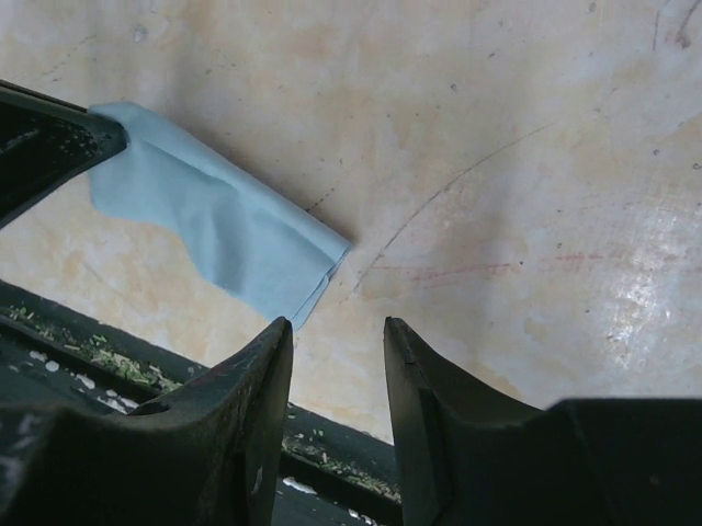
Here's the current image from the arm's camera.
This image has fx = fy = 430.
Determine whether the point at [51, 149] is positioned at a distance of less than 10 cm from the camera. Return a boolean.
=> false
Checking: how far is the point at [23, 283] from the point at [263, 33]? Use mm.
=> They're about 233 mm apart.
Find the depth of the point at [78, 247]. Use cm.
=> Roughly 25.8 cm from the viewpoint.
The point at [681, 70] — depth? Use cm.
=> Roughly 13.7 cm.
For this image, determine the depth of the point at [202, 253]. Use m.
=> Roughly 0.203 m.
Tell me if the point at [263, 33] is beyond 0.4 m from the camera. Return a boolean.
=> false
